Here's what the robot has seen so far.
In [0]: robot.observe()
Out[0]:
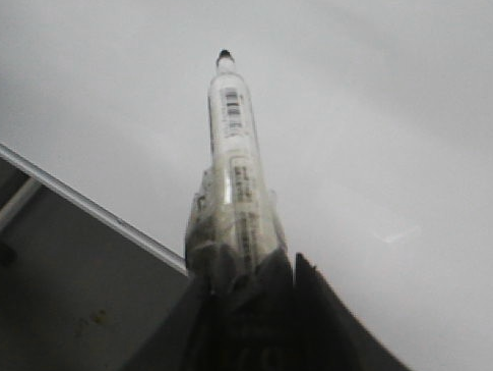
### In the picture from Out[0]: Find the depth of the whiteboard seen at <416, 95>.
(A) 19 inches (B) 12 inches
(B) 12 inches

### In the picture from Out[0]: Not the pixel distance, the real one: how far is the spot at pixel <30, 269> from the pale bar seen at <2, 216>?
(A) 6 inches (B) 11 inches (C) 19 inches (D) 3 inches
(A) 6 inches

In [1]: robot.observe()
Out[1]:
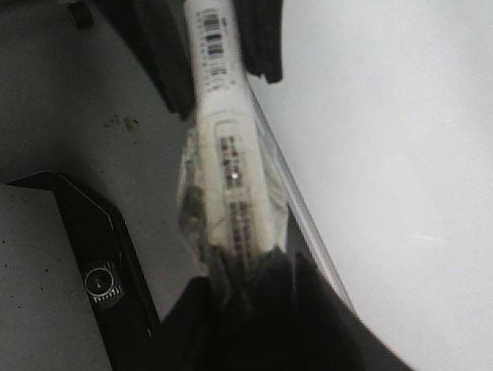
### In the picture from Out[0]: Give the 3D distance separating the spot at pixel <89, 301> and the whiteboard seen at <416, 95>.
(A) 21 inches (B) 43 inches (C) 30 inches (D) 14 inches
(B) 43 inches

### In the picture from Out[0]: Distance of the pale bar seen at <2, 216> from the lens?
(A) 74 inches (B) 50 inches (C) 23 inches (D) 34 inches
(B) 50 inches

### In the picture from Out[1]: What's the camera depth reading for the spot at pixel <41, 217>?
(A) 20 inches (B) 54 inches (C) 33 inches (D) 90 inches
(C) 33 inches

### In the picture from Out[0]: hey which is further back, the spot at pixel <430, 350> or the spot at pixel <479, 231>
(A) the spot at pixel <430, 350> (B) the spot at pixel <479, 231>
(A) the spot at pixel <430, 350>

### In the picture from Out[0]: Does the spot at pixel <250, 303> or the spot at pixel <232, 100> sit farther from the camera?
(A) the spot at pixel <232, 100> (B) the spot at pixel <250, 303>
(A) the spot at pixel <232, 100>

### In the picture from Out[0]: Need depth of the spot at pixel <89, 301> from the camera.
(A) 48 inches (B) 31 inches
(A) 48 inches

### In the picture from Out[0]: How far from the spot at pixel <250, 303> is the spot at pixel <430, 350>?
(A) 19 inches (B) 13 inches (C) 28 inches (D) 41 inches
(B) 13 inches

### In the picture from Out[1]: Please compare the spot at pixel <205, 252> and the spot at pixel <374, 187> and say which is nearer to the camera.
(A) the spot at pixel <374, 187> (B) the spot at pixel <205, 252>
(B) the spot at pixel <205, 252>

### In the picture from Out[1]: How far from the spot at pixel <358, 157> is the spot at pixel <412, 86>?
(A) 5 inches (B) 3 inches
(B) 3 inches

